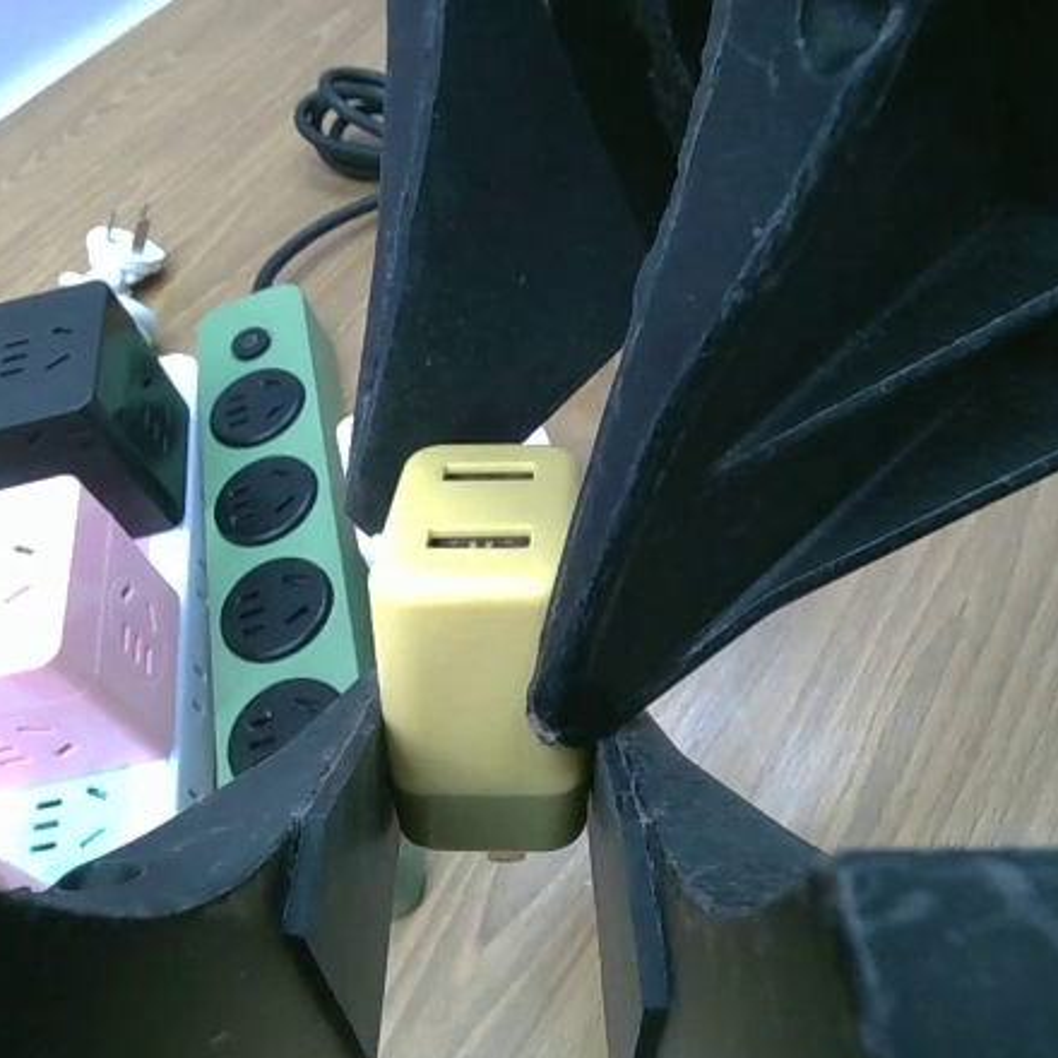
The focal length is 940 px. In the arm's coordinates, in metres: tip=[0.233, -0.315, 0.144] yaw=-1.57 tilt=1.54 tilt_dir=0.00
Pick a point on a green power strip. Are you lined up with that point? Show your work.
Green power strip: pixel (292, 631)
Spot straight below the gripper: (498, 692)
Error right in the image ≈ -0.081 m
Error up in the image ≈ 0.082 m
Image right, in the arm's axes = (cos(yaw), sin(yaw)) = (cos(-1.57), sin(-1.57)) = (0.001, -1.000)
Image up, in the arm's axes = (-sin(yaw), cos(yaw)) = (1.000, 0.001)
Move = error right × image right + error up × image up = -0.081 × (0.001, -1.000) + 0.082 × (1.000, 0.001) = (0.082, 0.081) m
New position = tip + move = (0.233, -0.315) + (0.082, 0.081) = (0.315, -0.234) m
Distance to move = √(0.082² + 0.081²) = 0.115 m
Lined up (within 0.02 m)? 0.115 ≥ 0.02, so no
